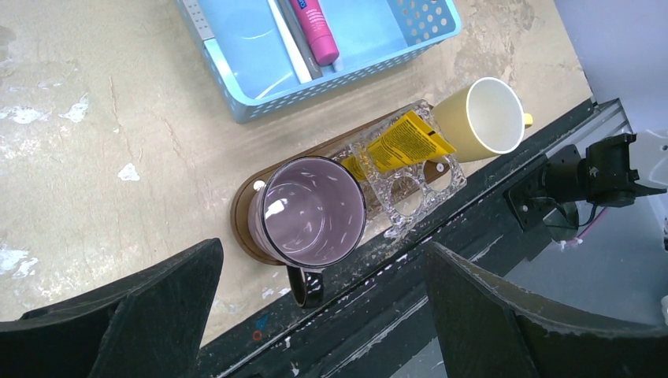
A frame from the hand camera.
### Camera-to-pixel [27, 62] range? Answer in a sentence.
From the lens, pixel [27, 62] is about 29.8 centimeters away.

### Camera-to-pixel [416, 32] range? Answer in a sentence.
From the lens, pixel [416, 32] is about 45.2 centimeters away.

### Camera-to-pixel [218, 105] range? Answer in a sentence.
From the lens, pixel [218, 105] is about 36.0 centimeters away.

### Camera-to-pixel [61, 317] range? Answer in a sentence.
From the lens, pixel [61, 317] is about 6.7 centimeters away.

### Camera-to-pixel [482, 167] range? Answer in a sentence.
From the lens, pixel [482, 167] is about 50.7 centimeters away.

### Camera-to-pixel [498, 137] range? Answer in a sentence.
From the lens, pixel [498, 137] is about 37.1 centimeters away.

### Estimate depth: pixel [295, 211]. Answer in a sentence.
From the look of it, pixel [295, 211] is 34.8 centimeters from the camera.

